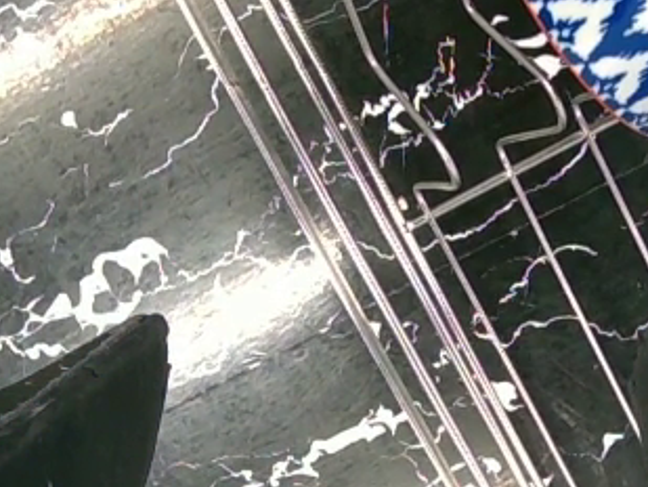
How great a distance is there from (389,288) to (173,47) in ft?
0.389

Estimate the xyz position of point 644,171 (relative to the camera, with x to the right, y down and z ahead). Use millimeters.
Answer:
(119, -27, 294)

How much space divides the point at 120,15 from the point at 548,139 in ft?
0.530

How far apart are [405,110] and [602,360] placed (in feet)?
0.397

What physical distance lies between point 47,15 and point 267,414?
0.168 metres

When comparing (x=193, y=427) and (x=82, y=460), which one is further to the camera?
(x=193, y=427)

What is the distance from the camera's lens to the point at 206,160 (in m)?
0.308

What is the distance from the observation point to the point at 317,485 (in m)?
0.325

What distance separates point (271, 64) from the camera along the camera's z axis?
301mm

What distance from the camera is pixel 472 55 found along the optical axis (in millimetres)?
294

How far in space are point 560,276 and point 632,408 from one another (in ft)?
0.197

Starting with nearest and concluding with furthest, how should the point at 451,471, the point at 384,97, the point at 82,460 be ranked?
1. the point at 82,460
2. the point at 384,97
3. the point at 451,471

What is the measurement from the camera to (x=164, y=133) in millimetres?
308

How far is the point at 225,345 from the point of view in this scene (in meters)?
0.319

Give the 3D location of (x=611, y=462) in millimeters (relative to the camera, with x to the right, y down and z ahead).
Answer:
(113, 86, 313)

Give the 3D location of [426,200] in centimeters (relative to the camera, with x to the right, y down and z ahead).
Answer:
(3.8, -1.6, 30.3)

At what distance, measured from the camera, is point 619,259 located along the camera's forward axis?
11.82 inches

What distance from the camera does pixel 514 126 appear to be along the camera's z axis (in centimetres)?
29.6

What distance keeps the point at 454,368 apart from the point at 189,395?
0.102 meters

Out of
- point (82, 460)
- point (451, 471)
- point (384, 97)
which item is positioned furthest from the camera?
point (451, 471)

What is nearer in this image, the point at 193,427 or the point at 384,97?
the point at 384,97

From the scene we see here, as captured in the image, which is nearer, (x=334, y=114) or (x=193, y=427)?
(x=334, y=114)

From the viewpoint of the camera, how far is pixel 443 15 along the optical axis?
0.959 ft
